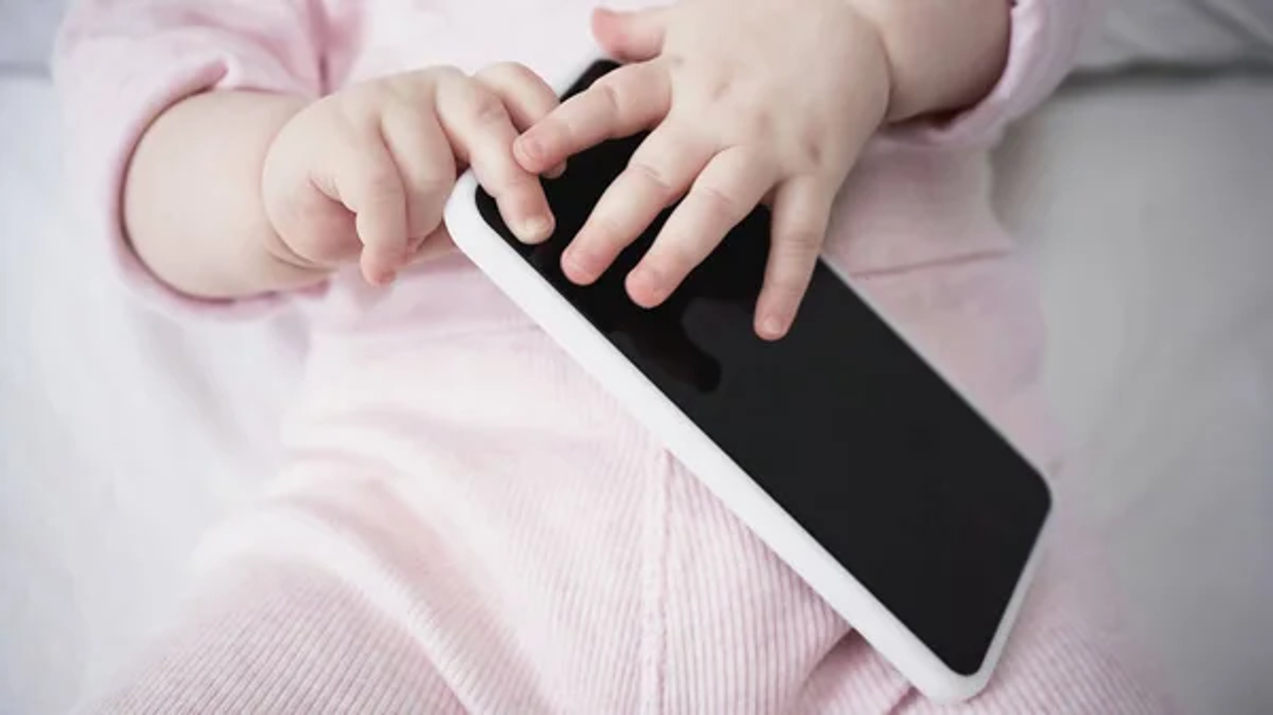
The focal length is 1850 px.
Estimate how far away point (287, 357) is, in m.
0.516
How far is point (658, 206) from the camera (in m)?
0.371
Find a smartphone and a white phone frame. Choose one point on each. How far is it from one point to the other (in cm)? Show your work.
Smartphone: pixel (796, 429), depth: about 38.6 cm
White phone frame: pixel (720, 463), depth: about 37.2 cm
Difference across the image: about 1.8 cm
Depth difference = 38.6 - 37.2 = 1.4 cm
Straight-line distance = sqrt(difference across the image^2 + depth difference^2) = sqrt(1.8^2 + 1.4^2) = 2.3 cm
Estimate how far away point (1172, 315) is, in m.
0.522
